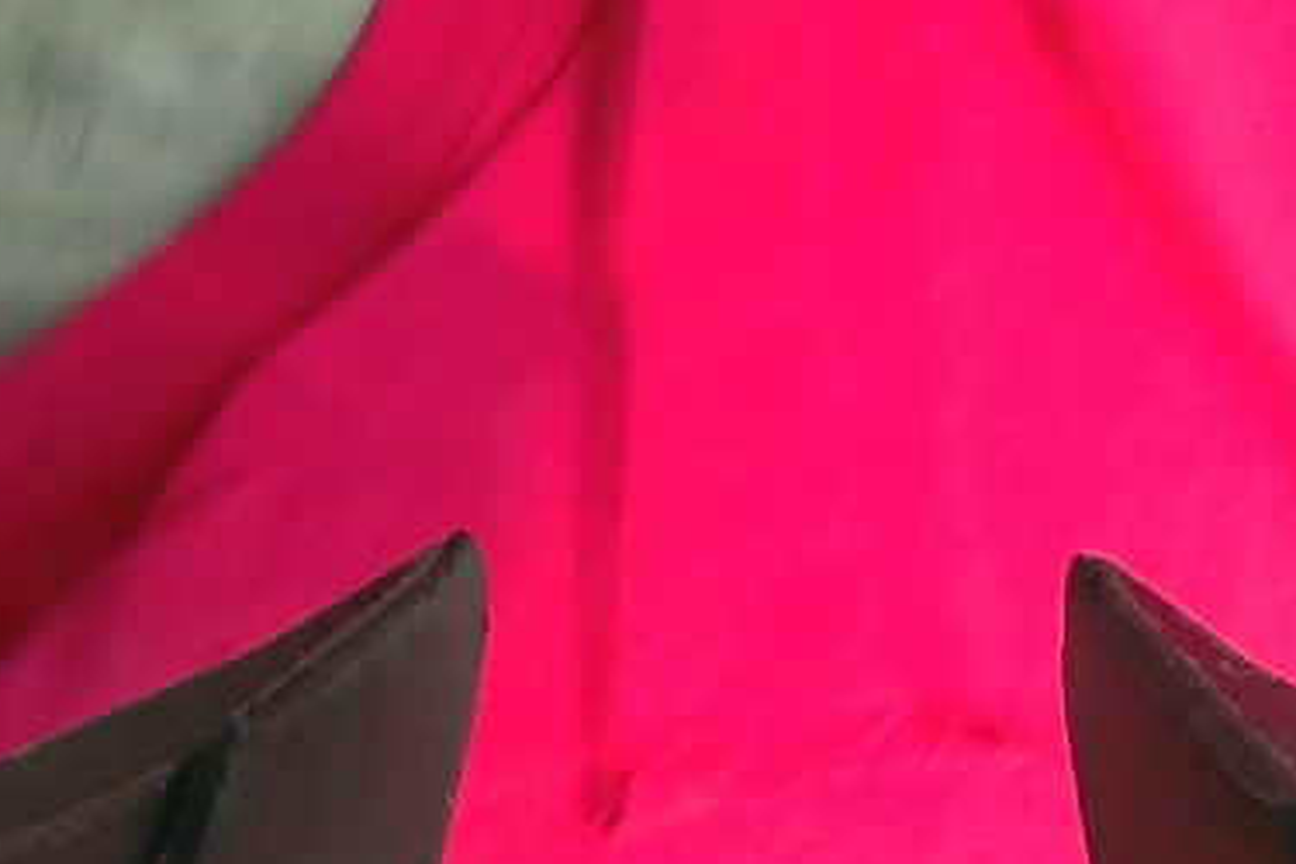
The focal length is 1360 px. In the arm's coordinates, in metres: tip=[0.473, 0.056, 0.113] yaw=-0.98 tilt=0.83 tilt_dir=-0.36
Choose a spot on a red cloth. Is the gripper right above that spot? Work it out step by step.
Red cloth: at (872, 177)
Where the gripper would land: (400, 340)
Gap right in the image ≈ 0.097 m
Gap up in the image ≈ 0.011 m
Image right, in the arm's axes = (cos(yaw), sin(yaw)) = (cos(-0.98), sin(-0.98)) = (0.557, -0.830)
Image up, in the arm's axes = (-sin(yaw), cos(yaw)) = (0.830, 0.557)
Move = gap right × image right + gap up × image up = 0.097 × (0.557, -0.830) + 0.011 × (0.830, 0.557) = (0.063, -0.074) m
New position = tip + move = (0.473, 0.056) + (0.063, -0.074) = (0.536, -0.018) m
Distance to move = √(0.063² + (-0.074)²) = 0.097 m
Lined up (within 0.02 m)? 0.097 ≥ 0.02, so no
